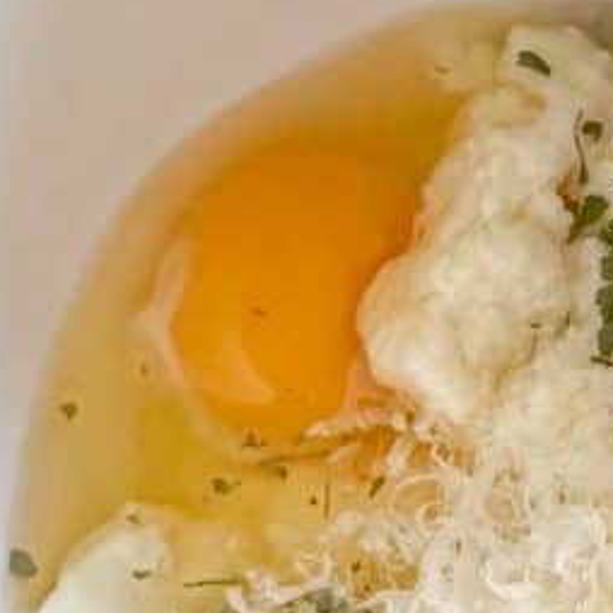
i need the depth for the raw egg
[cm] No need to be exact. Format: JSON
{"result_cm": 46}
